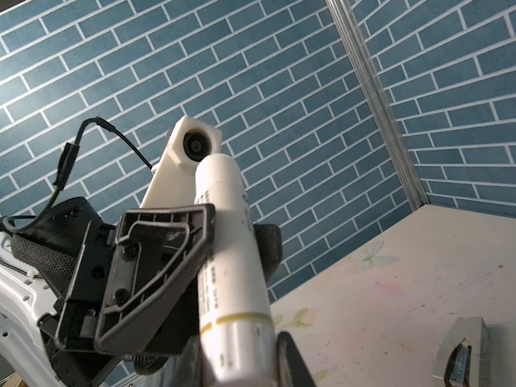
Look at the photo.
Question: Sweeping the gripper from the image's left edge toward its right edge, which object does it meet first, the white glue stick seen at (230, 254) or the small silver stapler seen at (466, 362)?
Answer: the white glue stick

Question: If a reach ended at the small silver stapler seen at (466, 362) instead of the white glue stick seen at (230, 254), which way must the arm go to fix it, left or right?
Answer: left

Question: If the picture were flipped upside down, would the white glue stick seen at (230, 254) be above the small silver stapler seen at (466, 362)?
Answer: no

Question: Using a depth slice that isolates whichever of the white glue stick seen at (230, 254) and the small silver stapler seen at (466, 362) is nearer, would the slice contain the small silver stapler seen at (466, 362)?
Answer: no

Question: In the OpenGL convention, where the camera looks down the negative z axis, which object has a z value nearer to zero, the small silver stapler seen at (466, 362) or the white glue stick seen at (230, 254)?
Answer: the white glue stick

